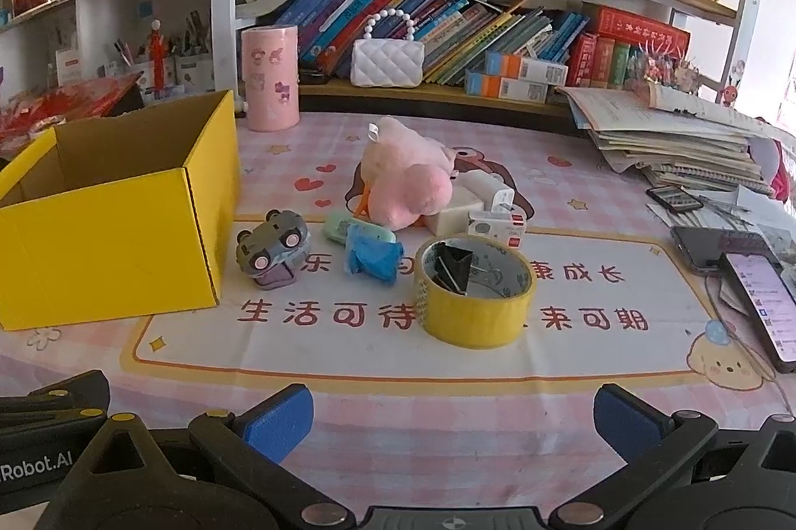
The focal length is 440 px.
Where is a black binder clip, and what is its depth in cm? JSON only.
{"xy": [453, 265], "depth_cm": 32.5}
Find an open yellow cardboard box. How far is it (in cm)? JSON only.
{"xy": [111, 241], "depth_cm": 23.6}
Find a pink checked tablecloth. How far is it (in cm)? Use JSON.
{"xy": [467, 422], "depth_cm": 25.9}
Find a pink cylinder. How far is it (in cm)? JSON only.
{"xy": [270, 78], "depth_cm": 54.6}
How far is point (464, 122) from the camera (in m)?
0.701
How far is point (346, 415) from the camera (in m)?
0.251
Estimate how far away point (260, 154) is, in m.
0.527
